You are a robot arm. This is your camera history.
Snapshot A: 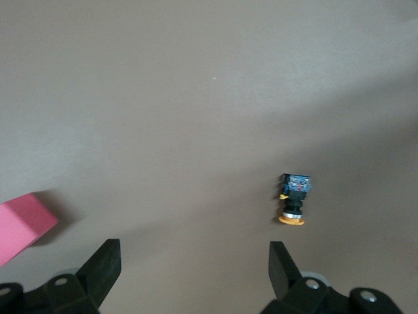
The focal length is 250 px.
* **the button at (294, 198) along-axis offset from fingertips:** 0.23 metres
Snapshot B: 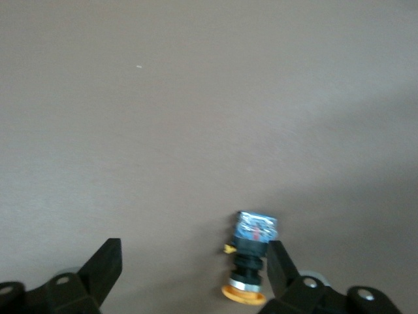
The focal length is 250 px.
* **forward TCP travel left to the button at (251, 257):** 0.06 metres
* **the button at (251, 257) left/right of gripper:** Right
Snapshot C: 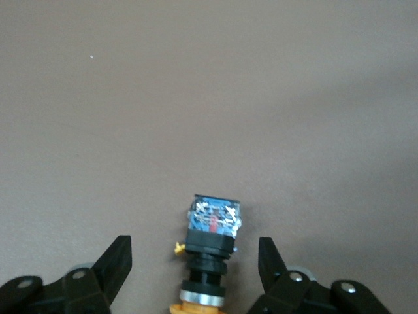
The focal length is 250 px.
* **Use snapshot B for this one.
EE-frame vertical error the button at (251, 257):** 0.03 metres down
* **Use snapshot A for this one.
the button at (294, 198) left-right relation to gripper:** Right
